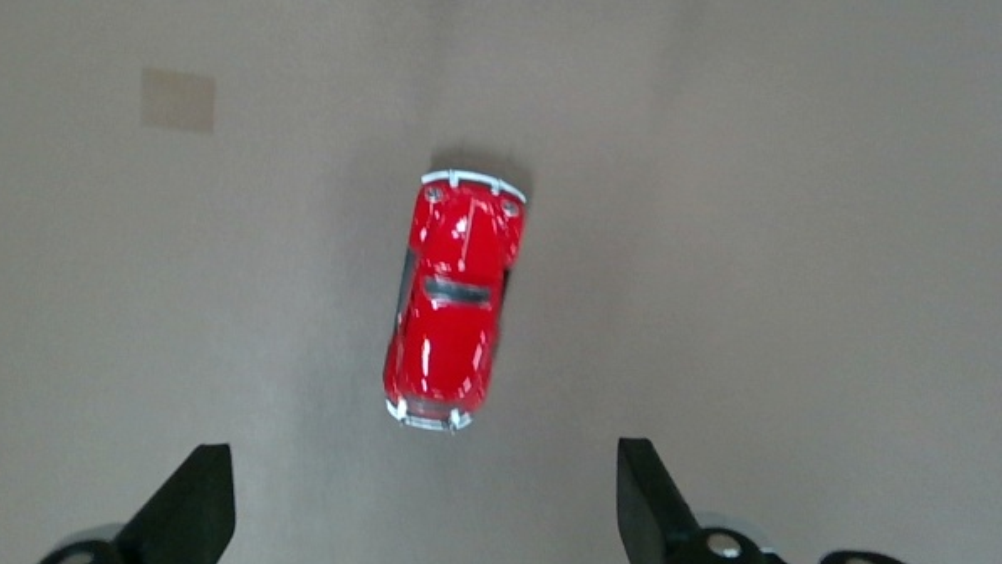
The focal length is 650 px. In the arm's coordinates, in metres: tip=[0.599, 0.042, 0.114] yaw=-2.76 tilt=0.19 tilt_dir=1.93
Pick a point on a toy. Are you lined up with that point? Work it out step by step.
Toy: pixel (455, 301)
Going straight down, the gripper lands at: (444, 298)
Offset right in the image ≈ 0.005 m
Offset up in the image ≈ -0.002 m
Image right, in the arm's axes = (cos(yaw), sin(yaw)) = (cos(-2.76), sin(-2.76)) = (-0.928, -0.372)
Image up, in the arm's axes = (-sin(yaw), cos(yaw)) = (0.372, -0.928)
Move = offset right · image right + offset up · image up = 0.005 · (-0.928, -0.372) + (-0.002) · (0.372, -0.928) = (-0.005, 0.000) m
Goal = tip + move = (0.599, 0.042) + (-0.005, 0.000) = (0.594, 0.042) m
Length of the move = √((-0.005)² + 0.000²) = 0.005 m
Lined up (within 0.02 m)? 0.005 < 0.02, so yes
